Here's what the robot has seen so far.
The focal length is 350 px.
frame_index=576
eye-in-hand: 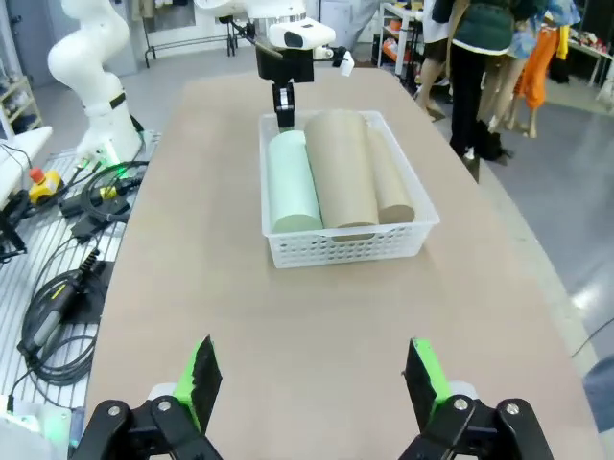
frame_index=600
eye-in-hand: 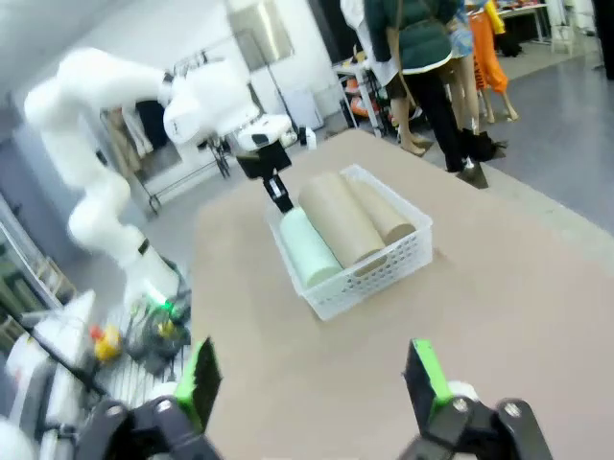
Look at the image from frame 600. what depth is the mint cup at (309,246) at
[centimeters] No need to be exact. 52 centimetres from the camera.
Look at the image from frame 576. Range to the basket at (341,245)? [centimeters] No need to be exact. 42 centimetres from the camera.
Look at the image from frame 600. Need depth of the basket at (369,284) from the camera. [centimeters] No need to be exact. 49 centimetres.
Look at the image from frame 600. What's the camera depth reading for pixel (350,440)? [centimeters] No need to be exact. 34 centimetres or so.
